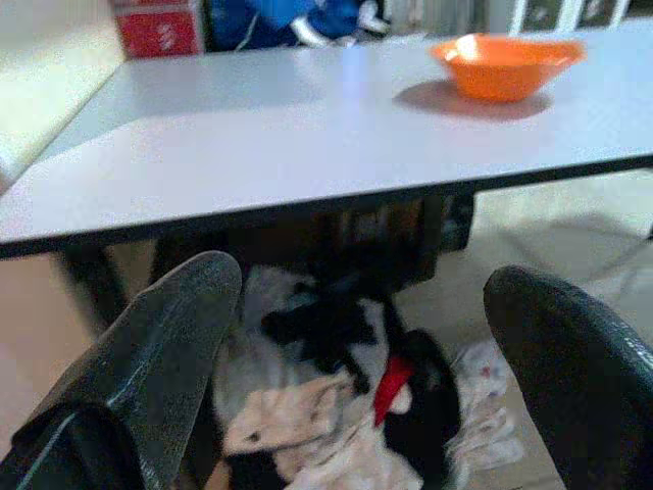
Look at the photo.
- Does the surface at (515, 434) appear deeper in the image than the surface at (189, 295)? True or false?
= true
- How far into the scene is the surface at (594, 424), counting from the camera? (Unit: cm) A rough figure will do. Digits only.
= 7
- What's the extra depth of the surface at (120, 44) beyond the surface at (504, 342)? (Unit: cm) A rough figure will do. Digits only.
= 71
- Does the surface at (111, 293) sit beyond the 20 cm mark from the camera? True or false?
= true
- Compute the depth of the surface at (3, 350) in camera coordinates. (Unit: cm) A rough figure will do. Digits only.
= 47
